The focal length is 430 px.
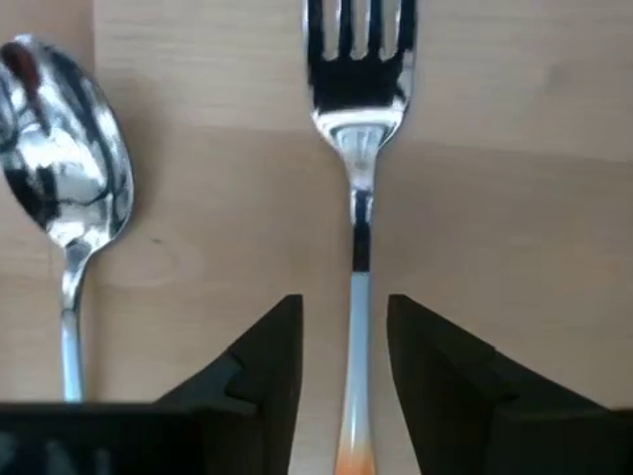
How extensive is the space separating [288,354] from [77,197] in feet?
0.229

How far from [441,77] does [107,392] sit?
5.24 inches

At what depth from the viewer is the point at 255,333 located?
78 mm

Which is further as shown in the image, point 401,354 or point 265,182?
point 265,182

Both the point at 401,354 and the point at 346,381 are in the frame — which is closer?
the point at 401,354

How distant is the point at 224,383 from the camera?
6.0 centimetres

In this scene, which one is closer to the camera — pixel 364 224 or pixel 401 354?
pixel 401 354

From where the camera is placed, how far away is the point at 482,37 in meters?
0.104

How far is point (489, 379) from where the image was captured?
0.209 ft

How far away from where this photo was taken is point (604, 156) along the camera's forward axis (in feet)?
0.358

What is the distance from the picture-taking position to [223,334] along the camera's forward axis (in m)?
0.126

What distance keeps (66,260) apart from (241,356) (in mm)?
78

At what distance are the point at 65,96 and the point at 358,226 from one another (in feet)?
0.249

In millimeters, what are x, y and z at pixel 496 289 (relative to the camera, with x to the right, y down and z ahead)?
(49, 14, 118)

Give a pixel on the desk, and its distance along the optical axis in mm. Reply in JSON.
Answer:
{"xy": [218, 238], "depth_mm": 119}

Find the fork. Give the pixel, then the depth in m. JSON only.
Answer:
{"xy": [354, 144], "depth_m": 0.110}

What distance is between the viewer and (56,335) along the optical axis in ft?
0.422

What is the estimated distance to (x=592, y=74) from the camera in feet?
0.344

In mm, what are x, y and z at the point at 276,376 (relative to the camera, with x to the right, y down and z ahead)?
(-6, 20, 63)
